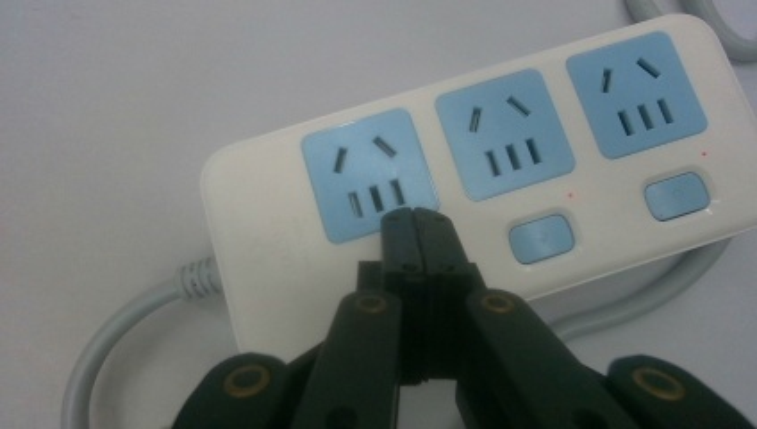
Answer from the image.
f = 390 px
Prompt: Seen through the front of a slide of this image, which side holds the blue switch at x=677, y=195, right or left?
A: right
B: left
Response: A

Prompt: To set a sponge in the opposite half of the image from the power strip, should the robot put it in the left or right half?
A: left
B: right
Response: A

